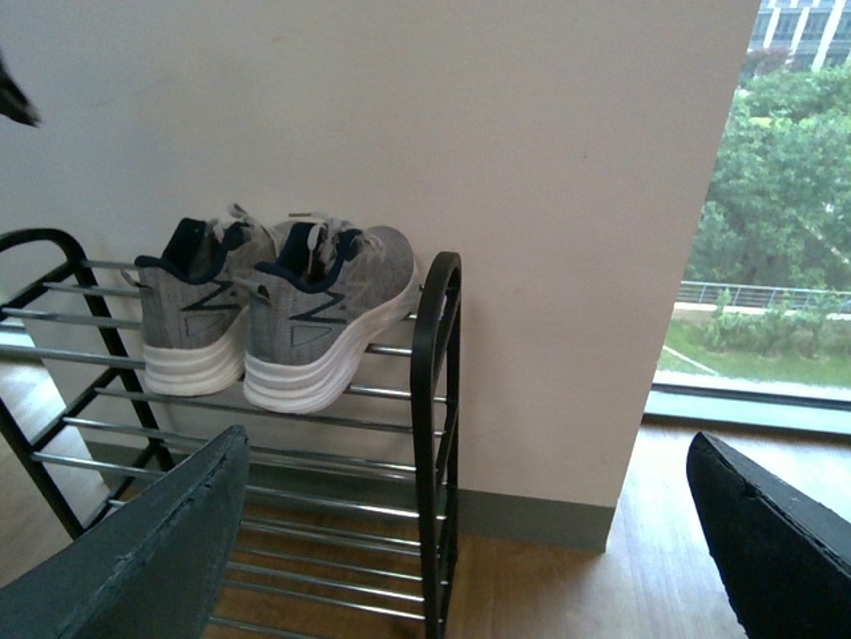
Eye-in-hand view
(1) What lateral correction lines the TCP up with the white sole near <275, 386>? Use a full sentence.
Solution: The left-right offset of the white sole near <275, 386> with respect to the end effector is 12.8 cm left.
(2) Please say if the grey sneaker near <341, 282> is on the left or right of the tool. Use a full sentence.
Solution: The grey sneaker near <341, 282> lies to the gripper's left.
(3) how far do I still have to push forward to be even with the grey sneaker near <341, 282>
Use a full sentence.
Solution: The remaining forward travel before the fingers are even with the grey sneaker near <341, 282> is 30.5 cm.
(4) How far back from the lens is the white sole near <275, 386>? Use a full sentence.
Solution: The white sole near <275, 386> is at a depth of 42.2 cm.
